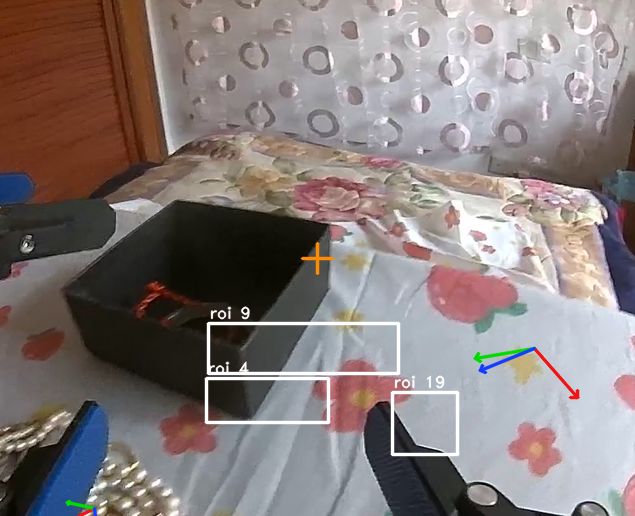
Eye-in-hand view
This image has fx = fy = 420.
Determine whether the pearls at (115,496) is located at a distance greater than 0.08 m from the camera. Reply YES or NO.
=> YES.
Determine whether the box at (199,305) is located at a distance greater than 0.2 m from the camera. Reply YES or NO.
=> YES.
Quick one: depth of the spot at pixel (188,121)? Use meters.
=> 2.19 m.
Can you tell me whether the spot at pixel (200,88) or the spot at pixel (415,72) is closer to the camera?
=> The spot at pixel (415,72).
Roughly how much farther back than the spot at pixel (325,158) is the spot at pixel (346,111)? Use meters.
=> 0.65 m.
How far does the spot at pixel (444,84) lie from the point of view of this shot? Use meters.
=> 1.78 m.
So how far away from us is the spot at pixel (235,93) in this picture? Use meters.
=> 2.05 m.
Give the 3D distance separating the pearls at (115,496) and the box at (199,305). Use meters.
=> 0.14 m.
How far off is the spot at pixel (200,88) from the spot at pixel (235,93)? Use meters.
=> 0.20 m.
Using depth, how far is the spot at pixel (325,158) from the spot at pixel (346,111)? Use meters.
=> 0.78 m.
